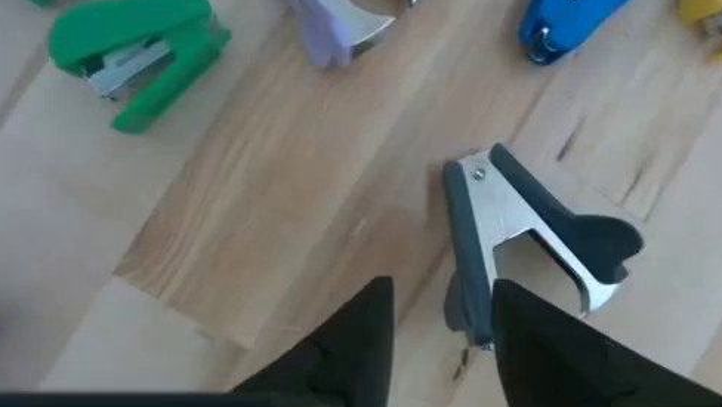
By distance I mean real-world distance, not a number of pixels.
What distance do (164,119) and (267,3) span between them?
4.3 centimetres

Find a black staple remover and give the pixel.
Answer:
[525,236]

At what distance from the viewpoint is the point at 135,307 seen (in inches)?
5.48

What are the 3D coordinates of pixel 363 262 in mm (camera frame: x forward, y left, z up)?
(144, -1, -18)

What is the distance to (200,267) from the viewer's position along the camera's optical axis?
140 mm

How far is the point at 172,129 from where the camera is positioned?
0.14m

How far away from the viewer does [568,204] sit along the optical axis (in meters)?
0.15

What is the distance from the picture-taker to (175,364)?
0.14 metres

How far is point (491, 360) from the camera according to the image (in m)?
0.15

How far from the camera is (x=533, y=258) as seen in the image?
0.15m

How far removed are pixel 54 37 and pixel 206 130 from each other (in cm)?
4.0

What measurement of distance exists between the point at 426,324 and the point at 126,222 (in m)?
0.09

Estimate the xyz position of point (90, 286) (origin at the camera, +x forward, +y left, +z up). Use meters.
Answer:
(0.138, 0.074, -0.023)

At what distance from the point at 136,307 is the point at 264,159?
0.179 ft

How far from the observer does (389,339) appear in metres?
0.09
